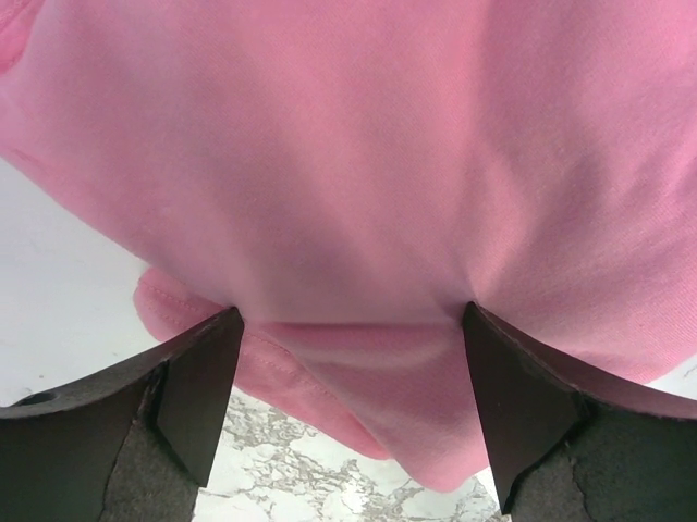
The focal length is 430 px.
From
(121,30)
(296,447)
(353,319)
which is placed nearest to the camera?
(121,30)

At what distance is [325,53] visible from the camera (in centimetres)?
11.6

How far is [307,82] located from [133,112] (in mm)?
52

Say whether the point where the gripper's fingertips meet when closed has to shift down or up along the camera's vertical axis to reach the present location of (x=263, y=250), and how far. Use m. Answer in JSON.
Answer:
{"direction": "up", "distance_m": 0.022}

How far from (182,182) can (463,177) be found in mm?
86

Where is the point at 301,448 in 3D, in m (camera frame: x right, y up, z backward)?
(-0.023, -0.080, -0.183)

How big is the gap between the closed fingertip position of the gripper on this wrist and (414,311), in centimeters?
2.2

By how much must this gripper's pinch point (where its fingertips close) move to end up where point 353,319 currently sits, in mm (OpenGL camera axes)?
(1, -1, -1)

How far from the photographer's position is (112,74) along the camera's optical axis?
0.389ft

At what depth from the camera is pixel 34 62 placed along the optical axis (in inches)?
4.64

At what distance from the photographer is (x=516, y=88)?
11.9 cm

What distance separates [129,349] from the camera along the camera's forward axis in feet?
0.541

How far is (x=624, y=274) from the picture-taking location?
0.137m

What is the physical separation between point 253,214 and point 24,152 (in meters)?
0.070

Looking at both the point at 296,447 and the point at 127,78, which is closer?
the point at 127,78

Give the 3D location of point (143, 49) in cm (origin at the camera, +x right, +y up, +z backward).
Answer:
(-5.8, 5.8, -11.5)

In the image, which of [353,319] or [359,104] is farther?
[353,319]

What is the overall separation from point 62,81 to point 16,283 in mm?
81

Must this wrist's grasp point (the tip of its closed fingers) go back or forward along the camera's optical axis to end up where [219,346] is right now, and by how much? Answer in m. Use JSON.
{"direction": "back", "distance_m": 0.022}

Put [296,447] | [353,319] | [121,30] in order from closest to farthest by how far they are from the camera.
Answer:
[121,30], [353,319], [296,447]

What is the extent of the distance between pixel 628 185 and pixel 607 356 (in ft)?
0.204

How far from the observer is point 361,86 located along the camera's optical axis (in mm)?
119

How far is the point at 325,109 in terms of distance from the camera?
0.400 feet

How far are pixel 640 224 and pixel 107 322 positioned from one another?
7.39 inches

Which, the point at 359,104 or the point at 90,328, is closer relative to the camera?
the point at 359,104

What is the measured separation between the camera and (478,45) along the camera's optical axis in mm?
115

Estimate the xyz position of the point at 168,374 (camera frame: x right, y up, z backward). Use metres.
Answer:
(-0.041, -0.025, -0.093)
